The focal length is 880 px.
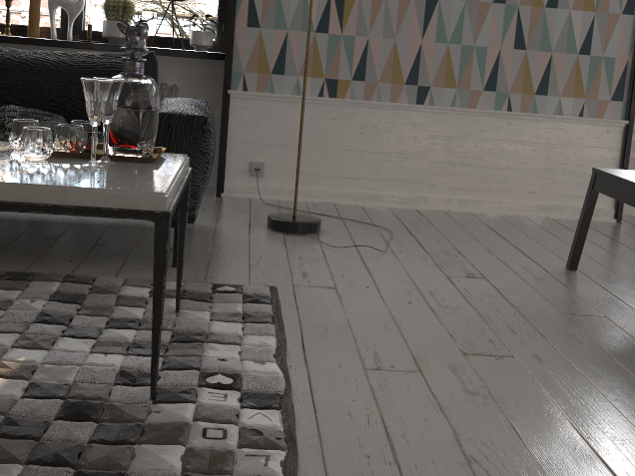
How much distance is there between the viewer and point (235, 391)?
2169 millimetres

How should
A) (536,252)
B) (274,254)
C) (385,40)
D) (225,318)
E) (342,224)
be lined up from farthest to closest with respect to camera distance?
(385,40), (342,224), (536,252), (274,254), (225,318)

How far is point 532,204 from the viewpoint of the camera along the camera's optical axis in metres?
5.09

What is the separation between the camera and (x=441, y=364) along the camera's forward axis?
2.54m

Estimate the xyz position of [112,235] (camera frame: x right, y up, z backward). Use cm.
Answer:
(-88, 1, -379)

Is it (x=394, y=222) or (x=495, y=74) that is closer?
(x=394, y=222)

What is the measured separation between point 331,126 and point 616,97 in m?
1.65

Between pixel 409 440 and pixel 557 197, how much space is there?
3368 mm

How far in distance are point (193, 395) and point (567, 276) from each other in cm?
209

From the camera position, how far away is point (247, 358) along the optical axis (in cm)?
240

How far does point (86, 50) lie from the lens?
16.4ft

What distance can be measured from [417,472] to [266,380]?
0.51 m

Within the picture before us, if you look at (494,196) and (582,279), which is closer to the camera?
(582,279)

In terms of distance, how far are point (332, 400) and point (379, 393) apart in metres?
0.14

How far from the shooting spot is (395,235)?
4288 mm

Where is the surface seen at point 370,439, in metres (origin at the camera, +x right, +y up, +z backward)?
(0.12, -0.45, -2.02)

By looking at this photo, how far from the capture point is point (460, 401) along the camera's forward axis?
2.28 meters

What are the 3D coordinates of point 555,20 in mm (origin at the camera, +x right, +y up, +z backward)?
(1344, 1225, -4892)

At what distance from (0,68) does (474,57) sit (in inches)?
101

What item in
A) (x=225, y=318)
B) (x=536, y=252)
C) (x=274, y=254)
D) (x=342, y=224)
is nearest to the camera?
(x=225, y=318)

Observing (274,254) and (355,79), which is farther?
(355,79)

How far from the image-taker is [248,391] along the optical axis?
2175 mm

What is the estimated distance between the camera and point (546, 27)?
490 centimetres
